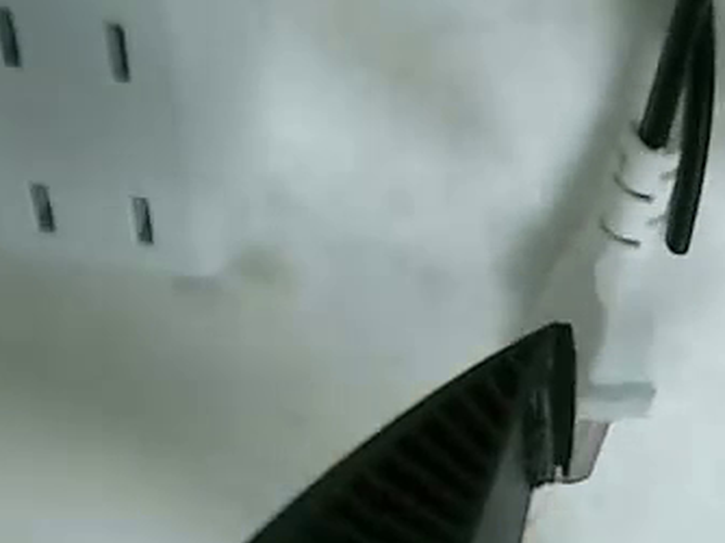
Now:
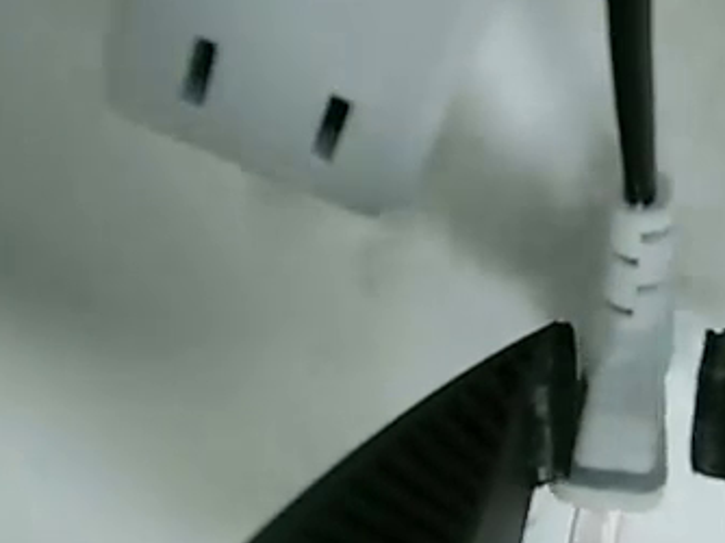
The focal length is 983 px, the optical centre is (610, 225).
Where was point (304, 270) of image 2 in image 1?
[246, 325]
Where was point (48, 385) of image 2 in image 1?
[108, 472]
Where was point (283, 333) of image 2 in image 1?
[254, 381]
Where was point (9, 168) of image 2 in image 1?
[13, 304]
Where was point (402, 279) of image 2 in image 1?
[320, 311]
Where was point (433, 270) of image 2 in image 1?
[339, 297]
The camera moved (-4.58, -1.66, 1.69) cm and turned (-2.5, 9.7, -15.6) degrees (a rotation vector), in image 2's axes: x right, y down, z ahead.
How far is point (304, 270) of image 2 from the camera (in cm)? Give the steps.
In image 1: (246, 325)
Lens distortion: small
With the camera's turn undone = (246, 325) rotated by (2.5, -9.7, 15.6) degrees = (36, 155)
Shift in x = 36 - 304 = -268 px
Pixels from centre = 36 - 610 = -574 px
Depth = (focal length · move right - pixels from centre · move ahead) / shift = (983 · (-4.58) - (-574) · 1.69) / (-268) = (-4502.14 - (-970.06)) / (-268) = -3532.08 / (-268) = 13.2 cm
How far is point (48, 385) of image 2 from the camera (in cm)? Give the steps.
In image 1: (108, 472)
Lens distortion: small
With the camera's turn undone = (108, 472) rotated by (2.5, -9.7, 15.6) degrees = (-167, 270)
Shift in x = -167 - 48 = -215 px
Pixels from centre = -167 - 610 = -777 px
Depth = (focal length · move right - pixels from centre · move ahead) / shift = (983 · (-4.58) - (-777) · 1.69) / (-215) = (-4502.14 - (-1313.13)) / (-215) = -3189.01 / (-215) = 14.8 cm
